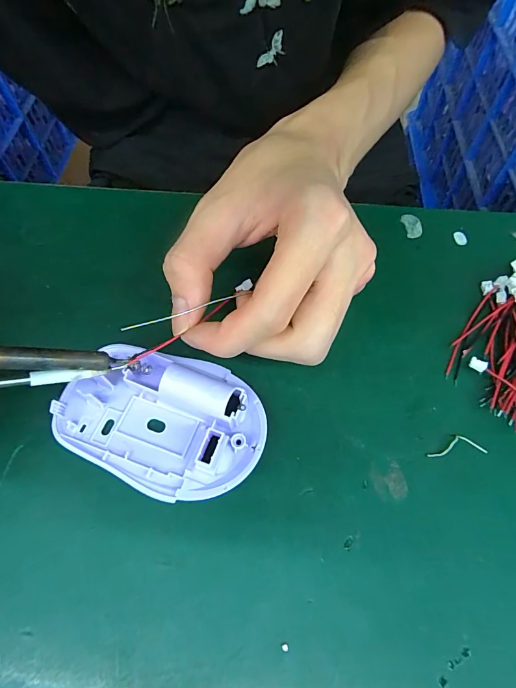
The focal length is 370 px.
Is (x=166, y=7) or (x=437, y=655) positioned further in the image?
(x=166, y=7)

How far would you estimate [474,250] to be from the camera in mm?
218

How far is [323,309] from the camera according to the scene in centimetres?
14.7

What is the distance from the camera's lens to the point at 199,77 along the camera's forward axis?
252 mm

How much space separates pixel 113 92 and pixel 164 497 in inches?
11.71

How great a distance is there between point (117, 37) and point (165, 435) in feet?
0.841

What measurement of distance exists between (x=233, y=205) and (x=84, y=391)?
0.112 m

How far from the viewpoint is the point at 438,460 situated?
161 mm

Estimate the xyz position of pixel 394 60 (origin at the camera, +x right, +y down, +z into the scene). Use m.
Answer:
(0.092, -0.192, 0.248)

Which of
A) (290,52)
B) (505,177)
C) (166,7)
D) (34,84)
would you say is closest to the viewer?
(166,7)

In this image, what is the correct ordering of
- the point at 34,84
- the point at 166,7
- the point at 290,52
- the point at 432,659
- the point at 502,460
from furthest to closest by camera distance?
the point at 34,84 > the point at 290,52 > the point at 166,7 > the point at 502,460 > the point at 432,659

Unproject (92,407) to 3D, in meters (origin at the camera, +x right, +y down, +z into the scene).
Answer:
(-0.078, 0.030, 0.173)

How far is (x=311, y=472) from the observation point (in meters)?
0.160

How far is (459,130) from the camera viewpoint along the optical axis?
57.1 cm

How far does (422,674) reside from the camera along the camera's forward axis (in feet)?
0.417

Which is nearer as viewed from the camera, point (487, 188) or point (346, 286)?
point (346, 286)

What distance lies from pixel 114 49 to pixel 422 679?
14.55 inches

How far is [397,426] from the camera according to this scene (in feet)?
0.557

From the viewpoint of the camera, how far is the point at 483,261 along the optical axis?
0.700ft

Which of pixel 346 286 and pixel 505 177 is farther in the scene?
pixel 505 177

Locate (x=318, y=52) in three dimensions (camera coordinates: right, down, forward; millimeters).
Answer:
(41, -195, 245)

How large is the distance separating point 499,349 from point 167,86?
0.280 m

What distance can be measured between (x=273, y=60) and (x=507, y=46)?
16.27 inches
